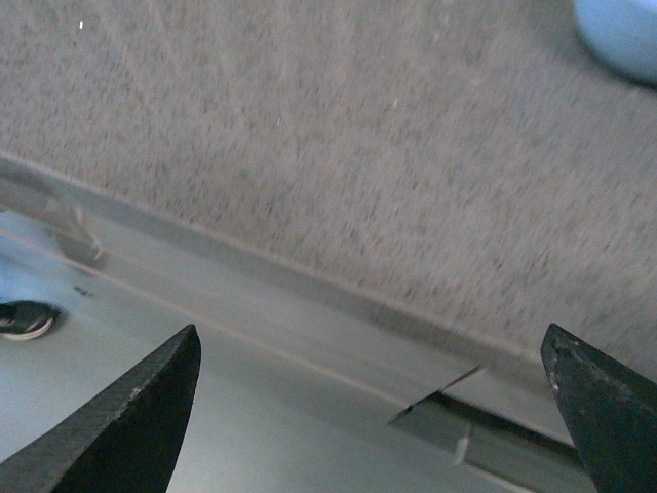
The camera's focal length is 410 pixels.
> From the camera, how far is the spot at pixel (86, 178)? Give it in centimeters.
22.9 cm
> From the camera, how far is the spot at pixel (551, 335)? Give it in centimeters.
9.7 cm
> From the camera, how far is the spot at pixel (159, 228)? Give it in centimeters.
22.5 cm
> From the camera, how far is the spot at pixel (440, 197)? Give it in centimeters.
22.5 cm
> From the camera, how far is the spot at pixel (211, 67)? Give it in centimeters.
27.4 cm
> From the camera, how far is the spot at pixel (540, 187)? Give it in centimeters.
22.8 cm
